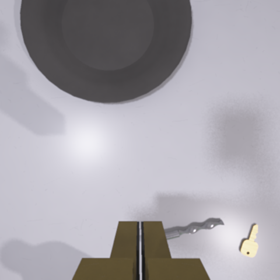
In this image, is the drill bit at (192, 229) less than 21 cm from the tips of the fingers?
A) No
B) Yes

B) Yes

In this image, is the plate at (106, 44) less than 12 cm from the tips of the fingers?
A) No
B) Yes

A) No

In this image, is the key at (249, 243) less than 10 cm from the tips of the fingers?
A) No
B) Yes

A) No

